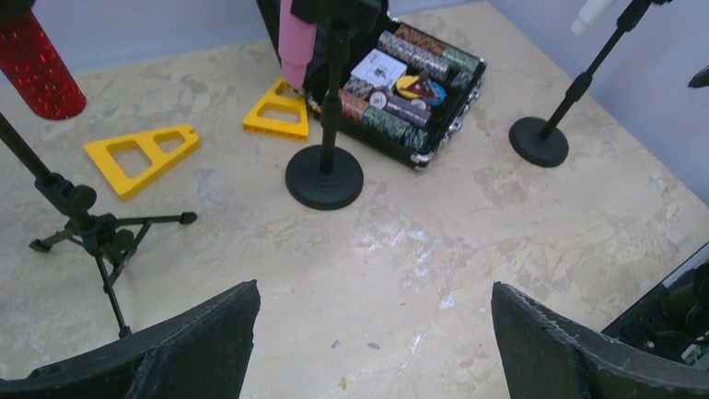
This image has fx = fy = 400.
Robot, is the red microphone under 0.2 meters from your finger tips? Yes or no?
=> No.
For the fingertips, which is closer: the tripod stand located at <110, 243> or the pink mic located at <296, 31>?
=> The pink mic.
